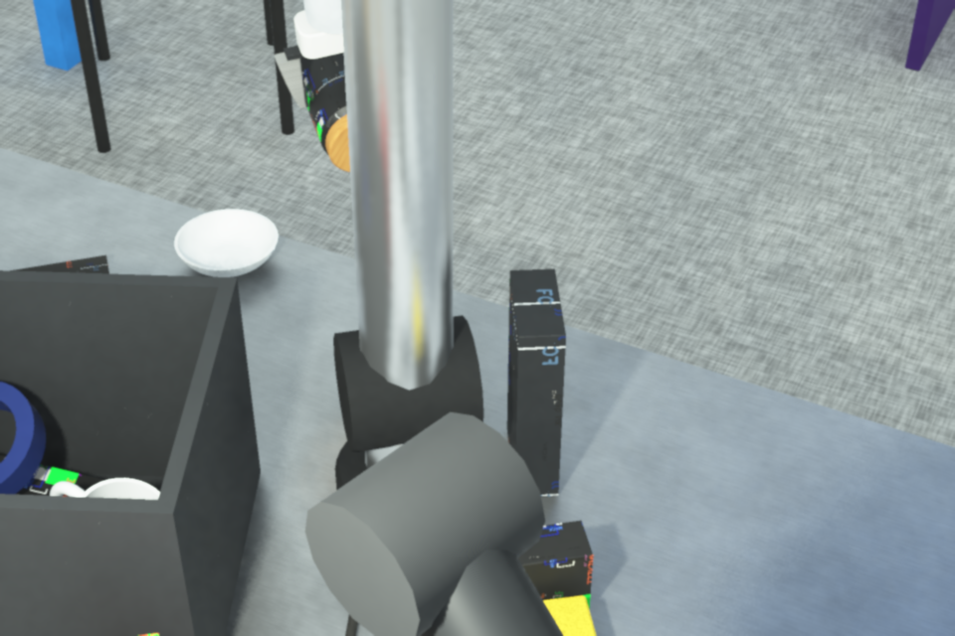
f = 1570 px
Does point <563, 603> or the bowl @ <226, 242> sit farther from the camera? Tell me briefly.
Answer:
It's the bowl @ <226, 242>.
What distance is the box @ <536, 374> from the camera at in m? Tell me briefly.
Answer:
1.28 m, roughly.
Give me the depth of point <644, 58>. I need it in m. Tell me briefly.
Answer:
Point <644, 58> sits about 3.53 m away.
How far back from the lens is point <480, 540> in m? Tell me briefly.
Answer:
The depth is 0.69 m.
